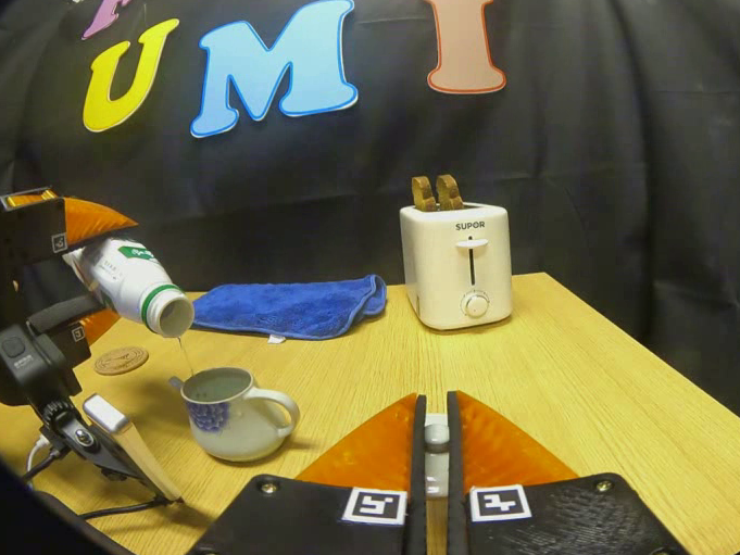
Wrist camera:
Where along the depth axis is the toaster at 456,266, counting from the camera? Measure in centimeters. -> The camera is 41.4 cm from the toaster at 456,266.
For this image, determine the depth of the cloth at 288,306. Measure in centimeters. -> Maybe 51.0 cm.
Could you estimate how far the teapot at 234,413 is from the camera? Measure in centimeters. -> Around 21.3 cm.
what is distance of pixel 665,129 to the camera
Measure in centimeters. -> About 37.2 cm.
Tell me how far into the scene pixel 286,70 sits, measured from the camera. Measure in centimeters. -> 57.0 cm from the camera.
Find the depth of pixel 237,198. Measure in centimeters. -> About 66.5 cm.
